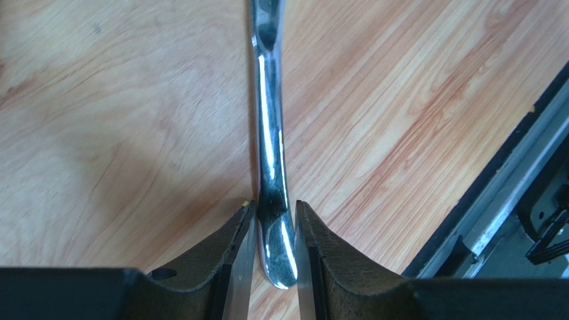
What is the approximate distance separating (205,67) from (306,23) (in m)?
0.049

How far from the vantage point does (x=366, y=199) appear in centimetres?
18.5

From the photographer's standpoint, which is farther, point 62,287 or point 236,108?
point 236,108

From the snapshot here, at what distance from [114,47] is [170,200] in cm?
6.0

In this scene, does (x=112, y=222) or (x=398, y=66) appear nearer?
(x=112, y=222)

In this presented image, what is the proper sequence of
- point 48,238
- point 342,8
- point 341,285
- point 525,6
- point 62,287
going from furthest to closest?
point 525,6, point 342,8, point 48,238, point 341,285, point 62,287

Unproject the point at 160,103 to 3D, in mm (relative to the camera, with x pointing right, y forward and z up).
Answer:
(-47, 128, 21)

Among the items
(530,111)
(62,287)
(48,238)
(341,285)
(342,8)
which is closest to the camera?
(62,287)

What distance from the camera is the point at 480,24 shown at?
0.202 m

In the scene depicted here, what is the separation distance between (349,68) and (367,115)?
0.026 metres

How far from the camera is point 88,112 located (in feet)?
0.386

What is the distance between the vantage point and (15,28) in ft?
0.343

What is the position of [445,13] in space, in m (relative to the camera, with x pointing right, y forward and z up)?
(0.087, 0.188, 0.079)

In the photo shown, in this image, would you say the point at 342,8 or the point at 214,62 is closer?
the point at 214,62

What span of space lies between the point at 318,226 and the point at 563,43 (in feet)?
0.826

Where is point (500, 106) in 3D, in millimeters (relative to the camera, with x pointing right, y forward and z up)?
(140, 225, 35)

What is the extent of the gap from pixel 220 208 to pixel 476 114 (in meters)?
0.170

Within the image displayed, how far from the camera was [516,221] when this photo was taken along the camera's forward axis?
25.5 cm

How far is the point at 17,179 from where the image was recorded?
111mm

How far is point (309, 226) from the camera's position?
11.0 cm

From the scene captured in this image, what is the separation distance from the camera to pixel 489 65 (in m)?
0.213

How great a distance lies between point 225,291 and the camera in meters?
0.067

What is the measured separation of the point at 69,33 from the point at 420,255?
0.217m
